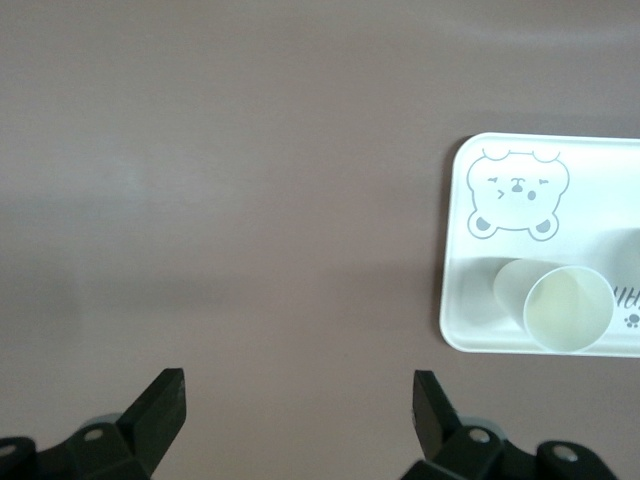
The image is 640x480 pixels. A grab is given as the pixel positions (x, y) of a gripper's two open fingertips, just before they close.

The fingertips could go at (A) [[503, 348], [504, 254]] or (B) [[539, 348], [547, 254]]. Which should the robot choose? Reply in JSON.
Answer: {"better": "B", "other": "slips"}

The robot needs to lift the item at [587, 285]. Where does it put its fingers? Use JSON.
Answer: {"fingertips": [[523, 342], [574, 257]]}

